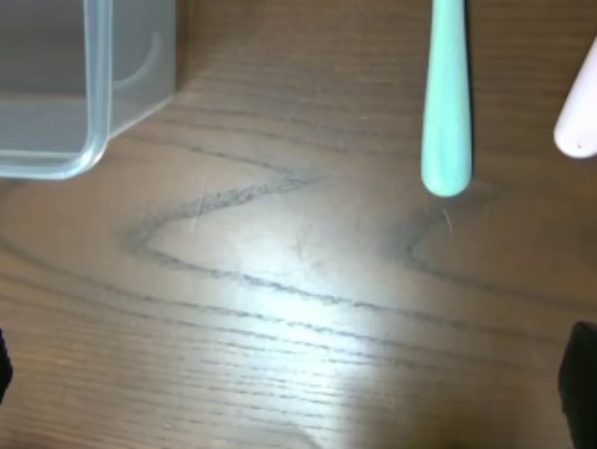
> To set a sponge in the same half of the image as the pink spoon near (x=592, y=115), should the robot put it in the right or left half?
Right.
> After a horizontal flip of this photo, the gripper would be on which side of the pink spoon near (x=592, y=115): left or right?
Right.
